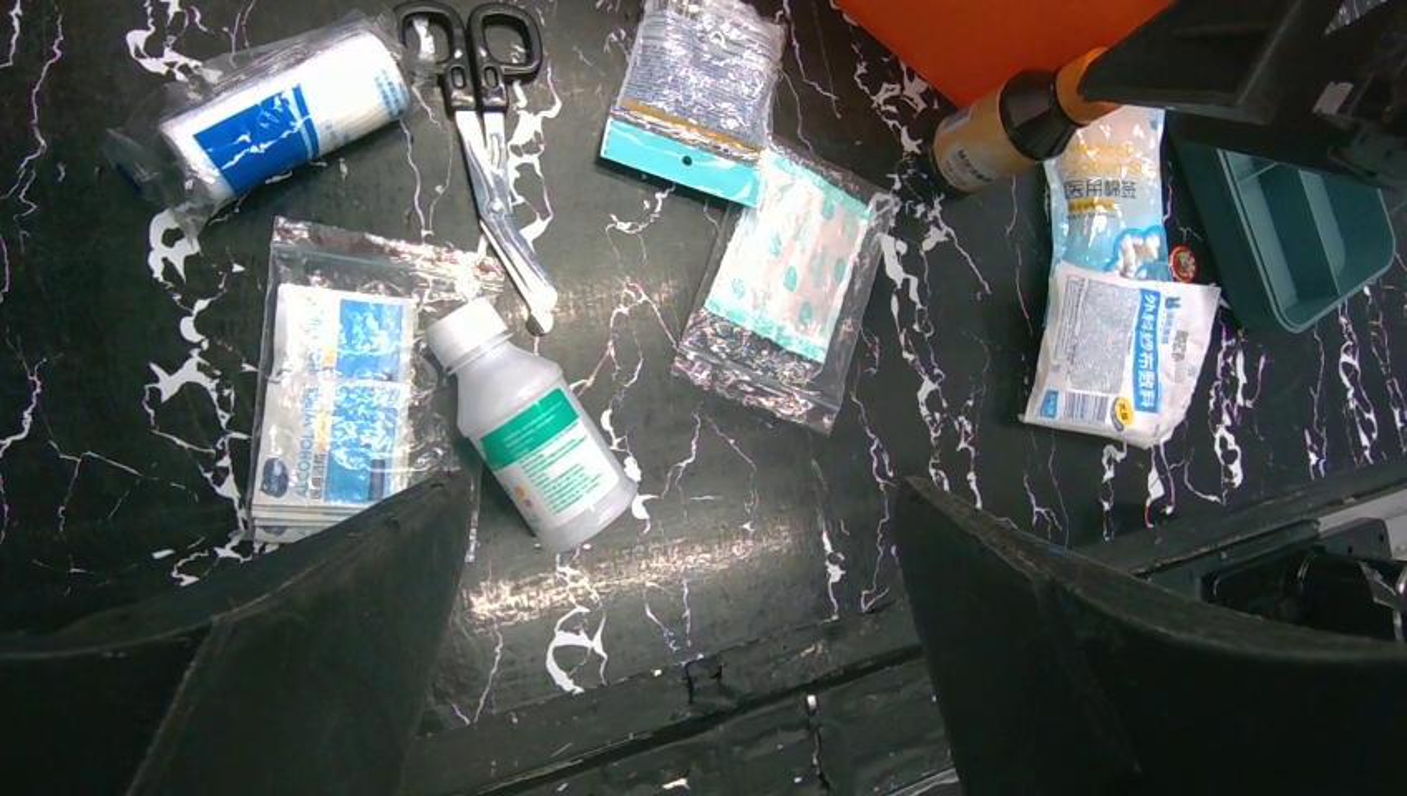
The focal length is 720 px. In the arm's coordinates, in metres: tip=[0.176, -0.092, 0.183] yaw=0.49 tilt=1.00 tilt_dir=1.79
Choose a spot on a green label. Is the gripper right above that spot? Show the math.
Green label: pixel (550, 415)
Going straight down, the gripper lands at: (551, 475)
Offset right in the image ~ 0.000 m
Offset up in the image ~ 0.023 m
Image right, in the arm's axes = (cos(yaw), sin(yaw)) = (cos(0.49), sin(0.49)) = (0.882, 0.471)
Image up, in the arm's axes = (-sin(yaw), cos(yaw)) = (-0.471, 0.882)
Move = offset right * image right + offset up * image up = 0.000 * (0.882, 0.471) + 0.023 * (-0.471, 0.882) = (-0.011, 0.020) m
New position = tip + move = (0.176, -0.092) + (-0.011, 0.020) = (0.165, -0.072) m
Distance to move = sqrt((-0.011)**2 + 0.020**2) = 0.023 m
Lined up (within 0.02 m)? 0.023 >= 0.02, so no
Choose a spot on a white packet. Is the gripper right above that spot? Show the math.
White packet: pixel (1125, 340)
Going straight down, the gripper lands at: (551, 475)
Offset right in the image ~ 0.328 m
Offset up in the image ~ 0.072 m
Image right, in the arm's axes = (cos(yaw), sin(yaw)) = (cos(0.49), sin(0.49)) = (0.882, 0.471)
Image up, in the arm's axes = (-sin(yaw), cos(yaw)) = (-0.471, 0.882)
Move = offset right * image right + offset up * image up = 0.328 * (0.882, 0.471) + 0.072 * (-0.471, 0.882) = (0.255, 0.218) m
New position = tip + move = (0.176, -0.092) + (0.255, 0.218) = (0.431, 0.126) m
Distance to move = sqrt(0.255**2 + 0.218**2) = 0.335 m
Lined up (within 0.02 m)? 0.335 >= 0.02, so no
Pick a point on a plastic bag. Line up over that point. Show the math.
Plastic bag: pixel (769, 335)
Going straight down, the gripper lands at: (551, 475)
Offset right in the image ~ 0.114 m
Offset up in the image ~ 0.066 m
Image right, in the arm's axes = (cos(yaw), sin(yaw)) = (cos(0.49), sin(0.49)) = (0.882, 0.471)
Image up, in the arm's axes = (-sin(yaw), cos(yaw)) = (-0.471, 0.882)
Move = offset right * image right + offset up * image up = 0.114 * (0.882, 0.471) + 0.066 * (-0.471, 0.882) = (0.069, 0.112) m
New position = tip + move = (0.176, -0.092) + (0.069, 0.112) = (0.245, 0.020) m
Distance to move = sqrt(0.069**2 + 0.112**2) = 0.132 m
Lined up to begin with (within 0.02 m)? 0.132 >= 0.02, so no
